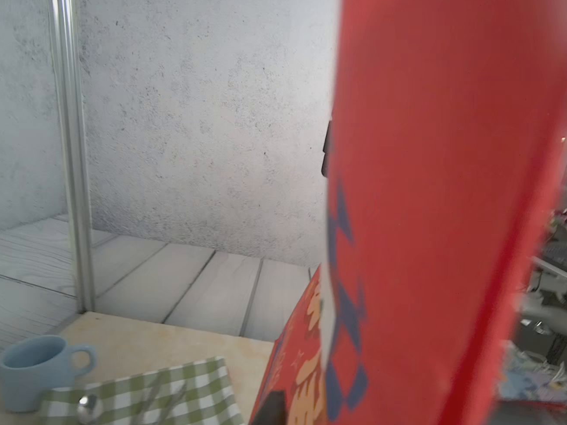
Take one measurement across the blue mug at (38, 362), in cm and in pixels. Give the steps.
Physical size ~ 10.8 cm
Edge pixels: (24, 340), (55, 388)
Size in pixels = sqrt((55 - 24)**2 + (388 - 340)**2) = 57 px
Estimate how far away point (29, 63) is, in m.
0.562
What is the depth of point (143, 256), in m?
0.764
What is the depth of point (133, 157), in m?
0.694
